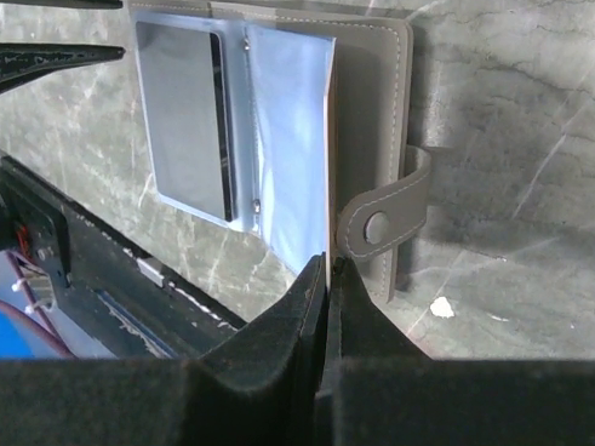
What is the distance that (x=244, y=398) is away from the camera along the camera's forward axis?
0.144 ft

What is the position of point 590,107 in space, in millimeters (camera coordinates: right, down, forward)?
(79, -31, 132)

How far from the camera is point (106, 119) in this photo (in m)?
0.33

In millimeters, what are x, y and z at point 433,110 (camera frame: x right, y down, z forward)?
(44, -37, 167)

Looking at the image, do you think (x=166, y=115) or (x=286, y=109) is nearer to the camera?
(x=286, y=109)

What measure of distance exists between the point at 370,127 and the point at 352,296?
0.09m

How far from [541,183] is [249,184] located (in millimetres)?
129

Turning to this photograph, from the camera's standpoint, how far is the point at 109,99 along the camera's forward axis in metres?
0.32

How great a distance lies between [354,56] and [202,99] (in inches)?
3.24

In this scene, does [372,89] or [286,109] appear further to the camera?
[286,109]

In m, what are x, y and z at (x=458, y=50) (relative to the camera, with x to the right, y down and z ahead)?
(0.049, -0.052, 0.153)

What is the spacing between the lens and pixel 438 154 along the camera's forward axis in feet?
0.56

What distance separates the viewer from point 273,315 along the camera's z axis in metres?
0.10

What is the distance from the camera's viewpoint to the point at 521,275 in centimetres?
16.5

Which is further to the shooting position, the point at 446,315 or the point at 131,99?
the point at 131,99

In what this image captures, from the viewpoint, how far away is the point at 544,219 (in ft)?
0.50

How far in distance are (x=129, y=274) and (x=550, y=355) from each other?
297 mm

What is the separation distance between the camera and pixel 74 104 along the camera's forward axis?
1.164ft

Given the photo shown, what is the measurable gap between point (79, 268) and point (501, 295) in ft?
1.19

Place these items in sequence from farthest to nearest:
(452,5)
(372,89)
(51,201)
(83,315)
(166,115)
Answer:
(83,315)
(51,201)
(166,115)
(372,89)
(452,5)

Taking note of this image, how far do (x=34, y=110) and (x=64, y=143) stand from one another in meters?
0.04

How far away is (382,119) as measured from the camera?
0.17m

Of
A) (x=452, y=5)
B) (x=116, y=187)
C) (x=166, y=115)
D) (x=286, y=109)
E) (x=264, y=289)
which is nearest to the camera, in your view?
(x=452, y=5)
